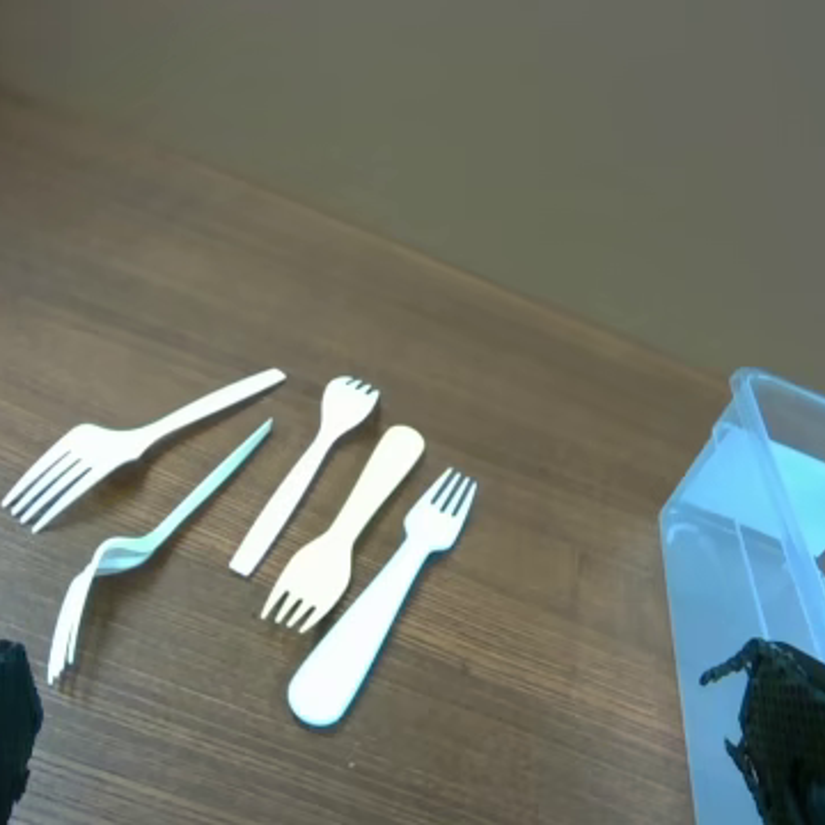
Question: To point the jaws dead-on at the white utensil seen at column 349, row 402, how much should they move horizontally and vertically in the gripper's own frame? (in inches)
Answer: 1.0 inches to the left; 4.0 inches down.

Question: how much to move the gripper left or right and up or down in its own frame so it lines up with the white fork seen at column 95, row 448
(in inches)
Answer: 5.0 inches to the left; 3.1 inches down.

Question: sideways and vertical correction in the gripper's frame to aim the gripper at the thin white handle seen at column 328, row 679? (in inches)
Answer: 0.9 inches to the left; 5.5 inches down.

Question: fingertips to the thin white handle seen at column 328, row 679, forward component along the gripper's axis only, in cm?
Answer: 13.5 centimetres.

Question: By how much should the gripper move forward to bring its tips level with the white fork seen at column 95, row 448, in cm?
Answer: 20.6 centimetres.

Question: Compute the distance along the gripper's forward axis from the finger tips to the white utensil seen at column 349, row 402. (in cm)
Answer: 30.1 centimetres.

